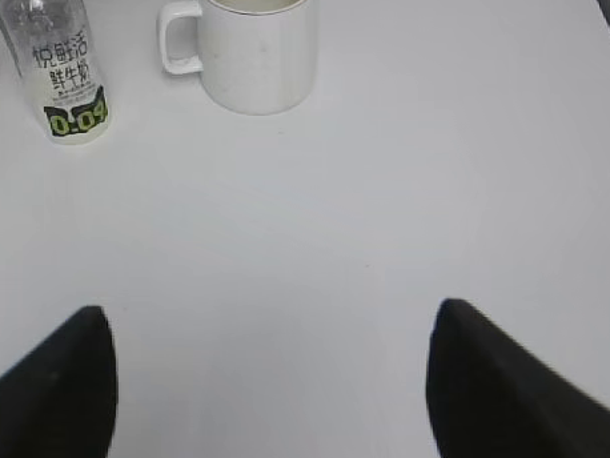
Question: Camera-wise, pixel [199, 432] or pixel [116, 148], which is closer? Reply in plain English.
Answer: Measured from the camera, the closer of pixel [199, 432] and pixel [116, 148] is pixel [199, 432].

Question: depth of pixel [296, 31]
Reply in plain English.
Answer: Along the camera's viewing axis, pixel [296, 31] is 44.1 centimetres out.

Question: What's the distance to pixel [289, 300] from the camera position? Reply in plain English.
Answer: The camera is separated from pixel [289, 300] by 38.7 centimetres.

